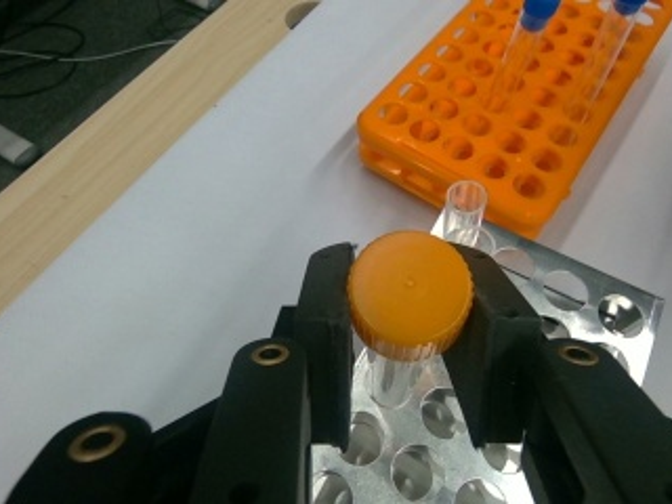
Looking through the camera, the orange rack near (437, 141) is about 263 millimetres away.
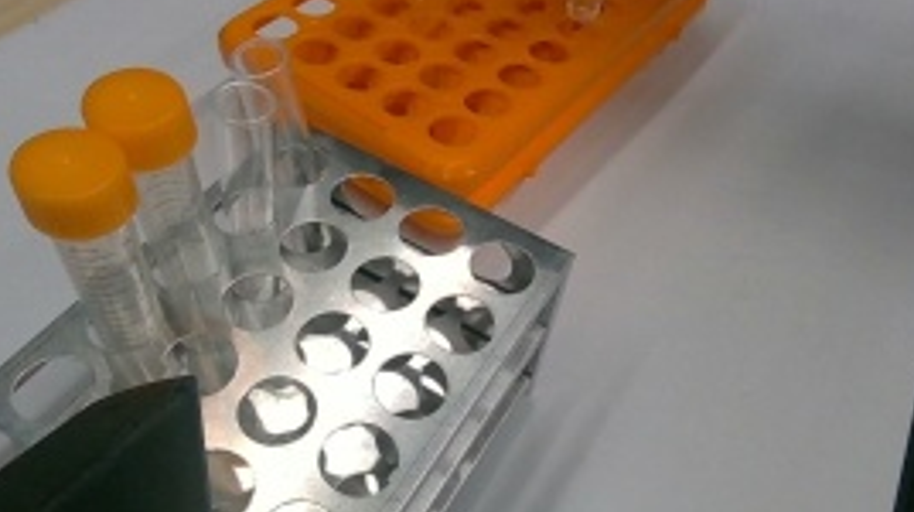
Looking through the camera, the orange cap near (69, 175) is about 140 millimetres away.
